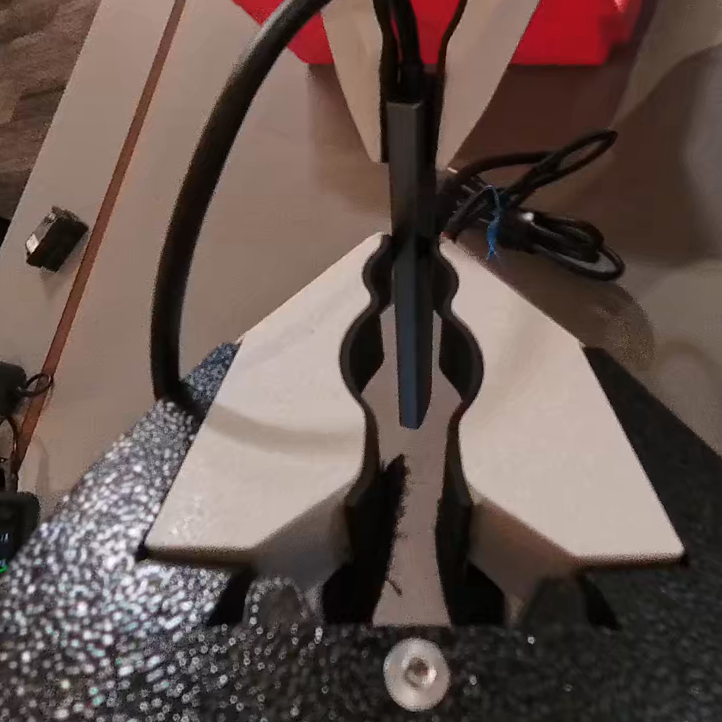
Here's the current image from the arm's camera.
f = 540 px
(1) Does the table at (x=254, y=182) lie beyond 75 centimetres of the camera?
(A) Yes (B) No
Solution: B
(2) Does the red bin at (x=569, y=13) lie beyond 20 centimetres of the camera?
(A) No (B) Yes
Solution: B
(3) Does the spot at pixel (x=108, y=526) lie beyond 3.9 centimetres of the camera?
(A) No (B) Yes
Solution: B
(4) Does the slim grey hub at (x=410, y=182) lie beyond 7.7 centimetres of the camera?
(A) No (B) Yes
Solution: B
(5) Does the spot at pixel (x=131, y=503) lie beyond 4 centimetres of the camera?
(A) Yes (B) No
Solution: A
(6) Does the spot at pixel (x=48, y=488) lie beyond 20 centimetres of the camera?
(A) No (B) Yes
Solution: B
